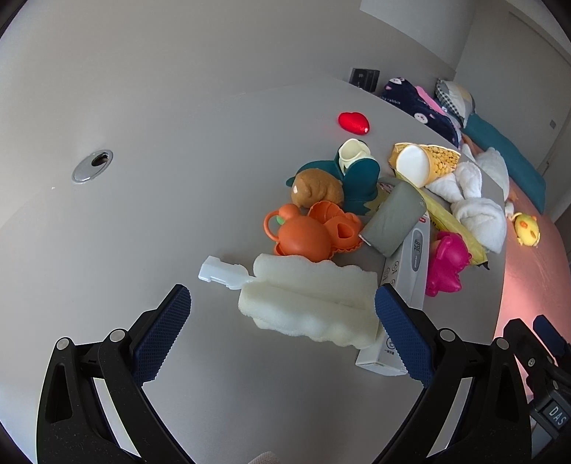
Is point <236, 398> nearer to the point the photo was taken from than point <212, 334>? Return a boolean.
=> true
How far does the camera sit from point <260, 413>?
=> 10.3 centimetres
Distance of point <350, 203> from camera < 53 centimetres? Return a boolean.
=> true
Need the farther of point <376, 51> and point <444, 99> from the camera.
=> point <444, 99>
